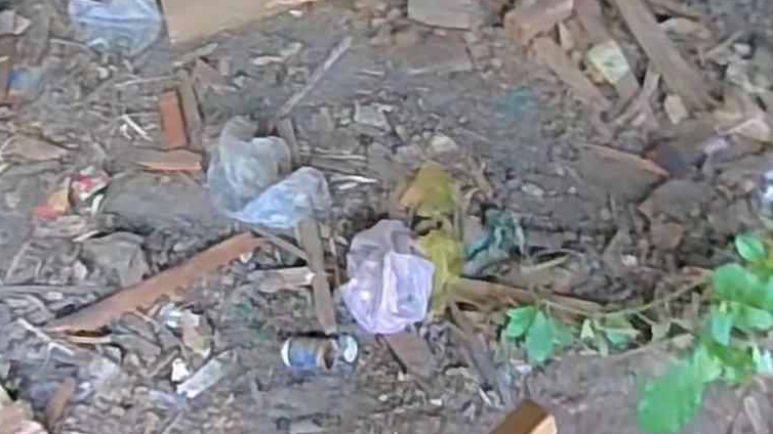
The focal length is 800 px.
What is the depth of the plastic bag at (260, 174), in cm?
180.5
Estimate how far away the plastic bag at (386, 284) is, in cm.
164.1
